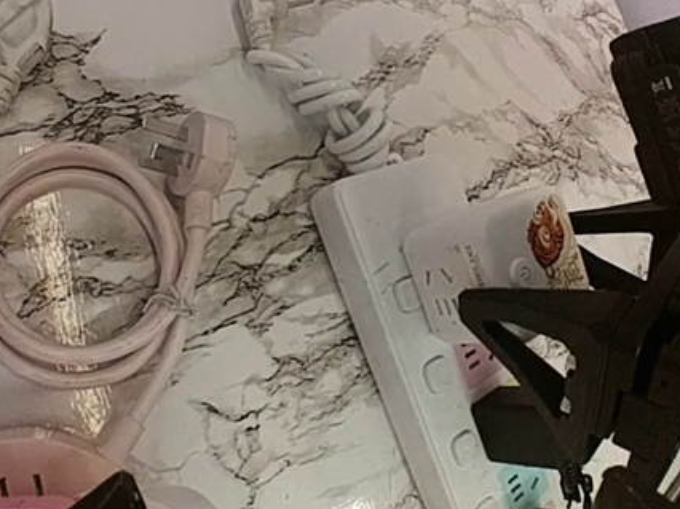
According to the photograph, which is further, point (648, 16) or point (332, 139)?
point (648, 16)

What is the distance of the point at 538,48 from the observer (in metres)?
0.419

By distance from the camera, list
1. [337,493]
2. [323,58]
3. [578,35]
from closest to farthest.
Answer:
[337,493], [323,58], [578,35]

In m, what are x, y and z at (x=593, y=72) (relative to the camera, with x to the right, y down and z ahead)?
(0.249, -0.178, 0.469)

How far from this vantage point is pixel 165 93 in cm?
23.6

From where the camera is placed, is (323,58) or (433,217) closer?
(433,217)

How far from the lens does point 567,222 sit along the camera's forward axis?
0.684 ft

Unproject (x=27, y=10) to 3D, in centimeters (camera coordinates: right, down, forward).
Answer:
(-12.9, -9.8, 18.0)

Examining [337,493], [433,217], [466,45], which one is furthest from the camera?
[466,45]

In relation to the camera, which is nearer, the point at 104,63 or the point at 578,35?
the point at 104,63

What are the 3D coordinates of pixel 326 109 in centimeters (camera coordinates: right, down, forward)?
(-0.7, -7.4, 27.0)

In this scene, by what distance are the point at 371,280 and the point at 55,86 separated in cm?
16.9

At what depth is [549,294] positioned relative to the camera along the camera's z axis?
0.591 feet

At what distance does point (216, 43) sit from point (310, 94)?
0.056m

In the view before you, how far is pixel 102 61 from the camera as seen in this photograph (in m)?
0.222

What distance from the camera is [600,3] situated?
52.6 centimetres

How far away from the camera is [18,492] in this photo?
0.490 feet

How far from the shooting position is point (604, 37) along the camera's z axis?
0.507 metres

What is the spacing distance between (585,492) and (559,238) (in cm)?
17.2

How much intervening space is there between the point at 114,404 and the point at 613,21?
626mm

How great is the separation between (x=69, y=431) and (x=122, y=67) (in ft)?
0.527

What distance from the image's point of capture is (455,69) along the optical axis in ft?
1.150
